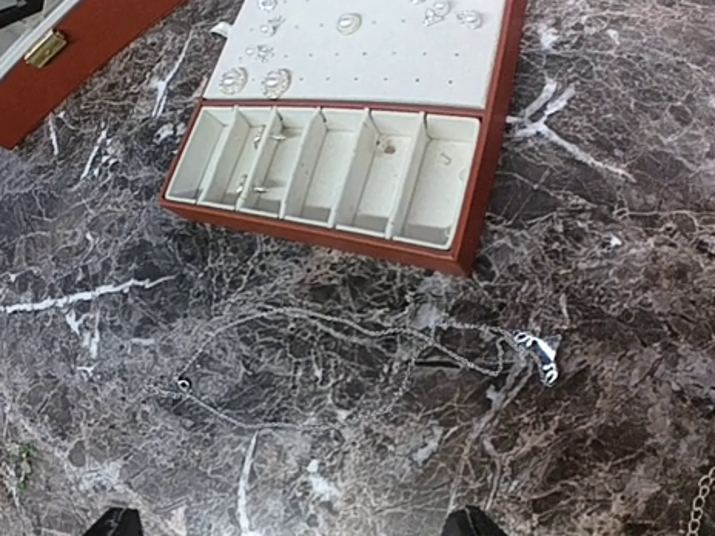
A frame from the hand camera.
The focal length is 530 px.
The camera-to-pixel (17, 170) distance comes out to 37.8 cm.
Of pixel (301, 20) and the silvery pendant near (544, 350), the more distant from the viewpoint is pixel (301, 20).
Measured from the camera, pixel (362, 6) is 23.3 cm away.
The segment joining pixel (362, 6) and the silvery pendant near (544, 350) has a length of 17.4 cm.
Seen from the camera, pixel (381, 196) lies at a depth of 22.1 cm.
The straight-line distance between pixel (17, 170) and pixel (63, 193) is 9.5 cm.
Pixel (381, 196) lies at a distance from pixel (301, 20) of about 10.5 cm.
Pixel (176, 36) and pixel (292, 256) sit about 20.5 cm from each other.
